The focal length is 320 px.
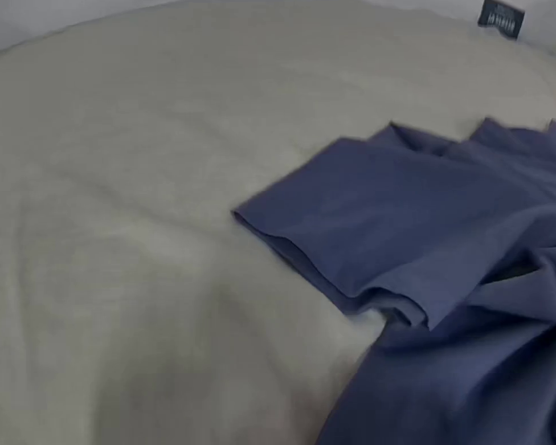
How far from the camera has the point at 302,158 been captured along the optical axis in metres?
0.373

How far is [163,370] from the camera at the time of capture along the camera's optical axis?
205 mm

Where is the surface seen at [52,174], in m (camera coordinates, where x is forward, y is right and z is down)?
(0.377, -0.304, -0.082)

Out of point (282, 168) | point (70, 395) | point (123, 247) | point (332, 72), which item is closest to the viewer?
point (70, 395)

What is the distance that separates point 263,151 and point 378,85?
12.00 inches

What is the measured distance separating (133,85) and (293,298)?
1.779 ft

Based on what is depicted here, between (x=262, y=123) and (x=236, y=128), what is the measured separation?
0.116 feet

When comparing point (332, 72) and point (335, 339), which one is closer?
point (335, 339)

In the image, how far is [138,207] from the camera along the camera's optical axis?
32.0 centimetres

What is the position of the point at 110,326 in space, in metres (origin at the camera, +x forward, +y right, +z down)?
(0.228, -0.136, 0.076)

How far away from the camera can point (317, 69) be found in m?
0.594

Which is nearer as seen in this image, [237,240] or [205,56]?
[237,240]

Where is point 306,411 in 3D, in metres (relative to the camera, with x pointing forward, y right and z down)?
(0.185, 0.018, 0.122)

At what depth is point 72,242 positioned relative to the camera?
0.957 ft

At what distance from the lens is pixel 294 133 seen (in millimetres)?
414

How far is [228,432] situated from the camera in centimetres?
17.5

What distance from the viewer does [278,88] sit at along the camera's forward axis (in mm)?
520

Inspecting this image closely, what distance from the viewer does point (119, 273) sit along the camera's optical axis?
26.4 centimetres

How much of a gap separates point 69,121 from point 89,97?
0.320 feet

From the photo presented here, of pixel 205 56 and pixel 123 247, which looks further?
pixel 205 56

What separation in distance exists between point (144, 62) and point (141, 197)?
0.513 metres

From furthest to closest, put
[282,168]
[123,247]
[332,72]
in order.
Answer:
[332,72] → [282,168] → [123,247]

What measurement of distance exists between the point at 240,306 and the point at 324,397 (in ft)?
0.308
